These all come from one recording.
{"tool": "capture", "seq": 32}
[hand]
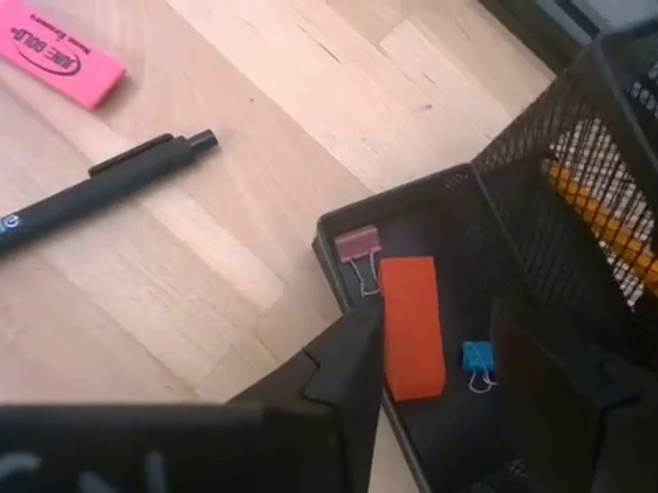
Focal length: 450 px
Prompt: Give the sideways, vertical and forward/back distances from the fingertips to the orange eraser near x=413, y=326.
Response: The fingertips need to go 0.3 cm left, 2.4 cm down and 3.7 cm forward.

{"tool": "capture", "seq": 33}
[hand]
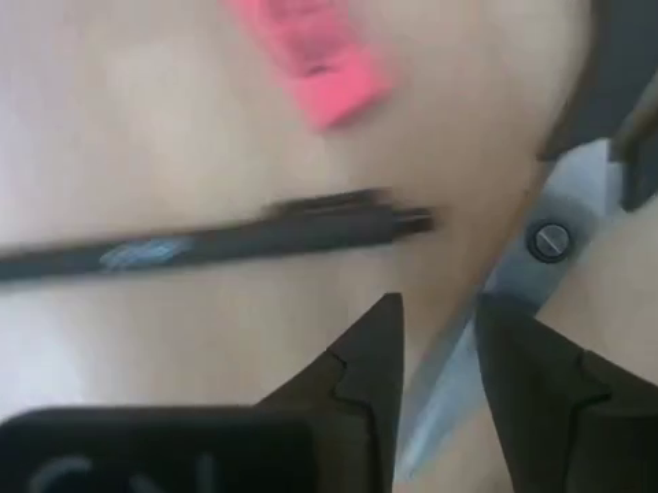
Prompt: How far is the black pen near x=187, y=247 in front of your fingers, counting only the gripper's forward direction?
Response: The black pen near x=187, y=247: 1.0 cm.

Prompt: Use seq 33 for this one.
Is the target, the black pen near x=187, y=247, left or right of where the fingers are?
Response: Should be left.

